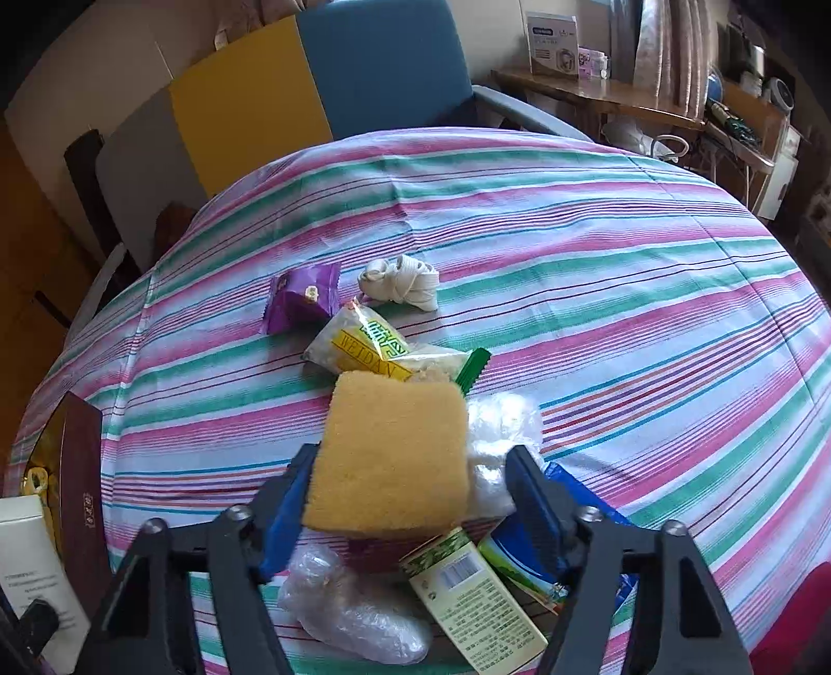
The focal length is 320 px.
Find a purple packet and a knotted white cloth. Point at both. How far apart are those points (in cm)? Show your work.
Purple packet: pixel (302, 304), depth ≈ 20.9 cm
Knotted white cloth: pixel (400, 283), depth ≈ 19.9 cm
Gap across the image ≈ 7.0 cm
Depth gap = 20.9 − 19.9 = 1.0 cm
Straight-line distance = √(gap across the image² + depth gap²) = √(7.0² + 1.0²) = 7.1 cm
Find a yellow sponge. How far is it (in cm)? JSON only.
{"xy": [390, 457], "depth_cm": 10.5}
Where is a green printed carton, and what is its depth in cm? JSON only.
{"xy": [478, 603], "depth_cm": 9.7}
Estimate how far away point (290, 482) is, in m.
0.09
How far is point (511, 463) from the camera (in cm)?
10.3
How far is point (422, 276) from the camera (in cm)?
20.0
